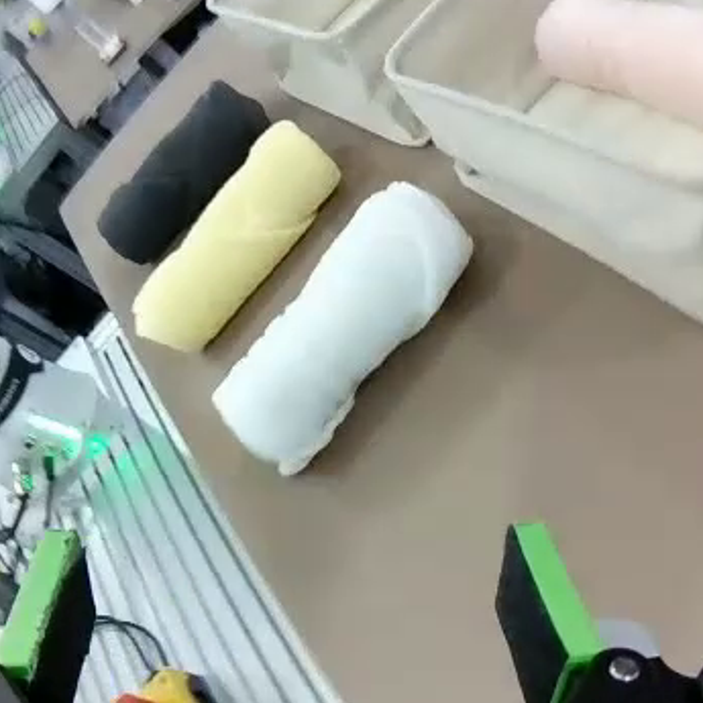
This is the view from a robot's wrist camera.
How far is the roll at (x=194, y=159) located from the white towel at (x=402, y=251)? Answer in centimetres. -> Roughly 32.7 centimetres in a straight line.
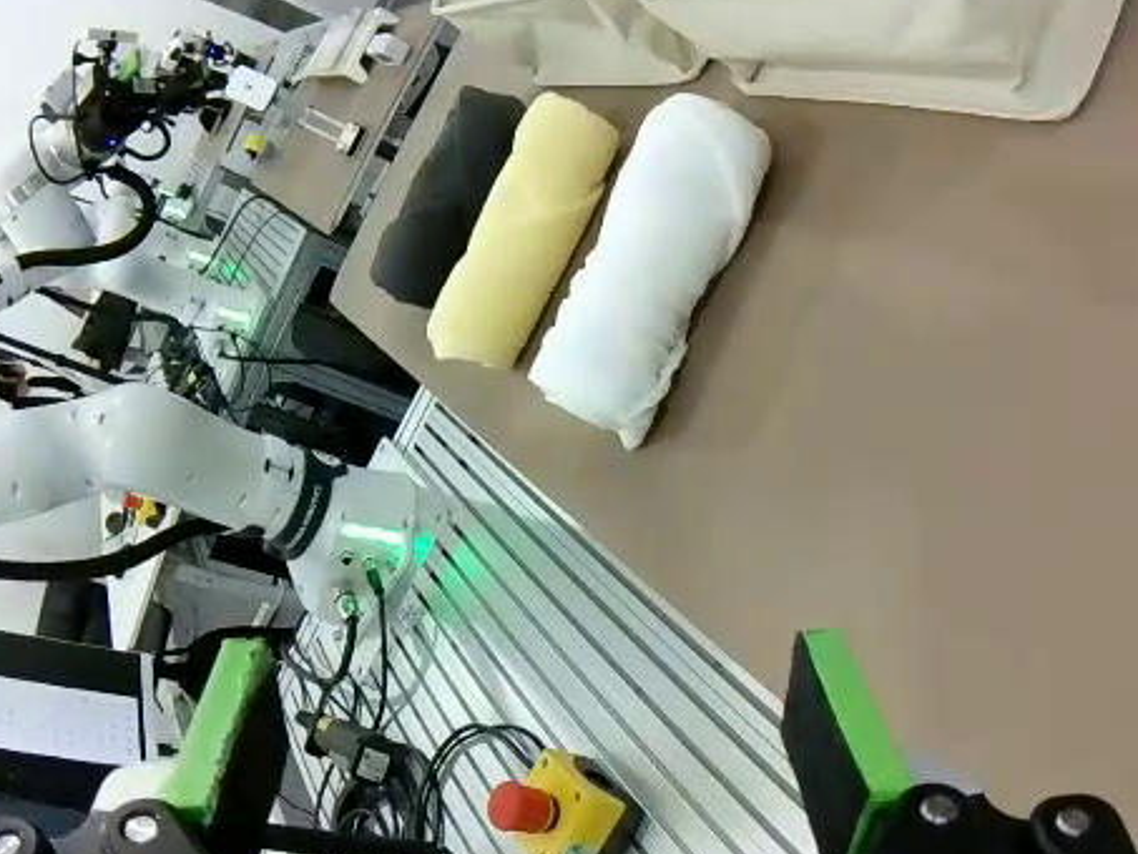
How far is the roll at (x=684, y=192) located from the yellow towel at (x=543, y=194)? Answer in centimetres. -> Roughly 17.8 centimetres in a straight line.
